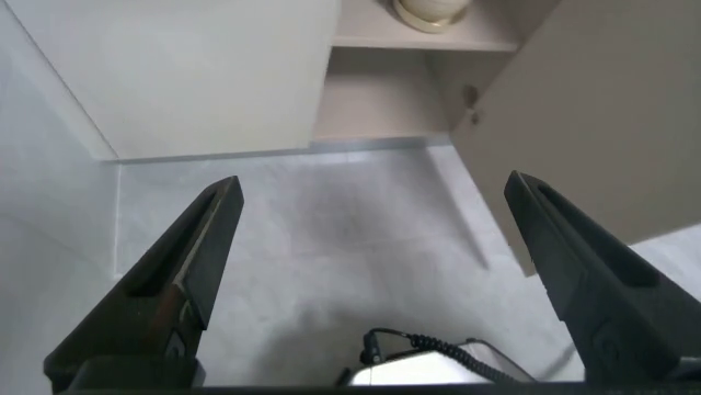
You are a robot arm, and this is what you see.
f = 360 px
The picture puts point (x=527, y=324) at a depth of 89.7 cm.
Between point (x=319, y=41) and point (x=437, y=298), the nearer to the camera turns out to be point (x=319, y=41).
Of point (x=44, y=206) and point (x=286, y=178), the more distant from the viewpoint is point (x=286, y=178).
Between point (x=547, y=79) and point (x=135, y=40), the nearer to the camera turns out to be point (x=135, y=40).
